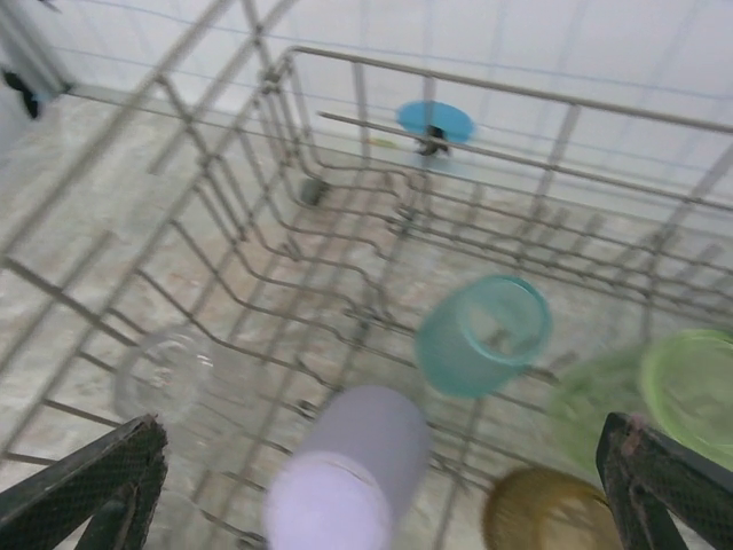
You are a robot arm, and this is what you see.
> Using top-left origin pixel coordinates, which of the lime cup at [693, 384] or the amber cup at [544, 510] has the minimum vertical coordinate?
the lime cup
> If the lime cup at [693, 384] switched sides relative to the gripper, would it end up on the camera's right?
no
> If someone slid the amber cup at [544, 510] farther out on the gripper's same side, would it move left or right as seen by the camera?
right
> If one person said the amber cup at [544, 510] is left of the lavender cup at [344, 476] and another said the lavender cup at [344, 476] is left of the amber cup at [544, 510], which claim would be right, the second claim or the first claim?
the second claim
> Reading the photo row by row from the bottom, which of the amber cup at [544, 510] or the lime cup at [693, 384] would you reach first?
the amber cup
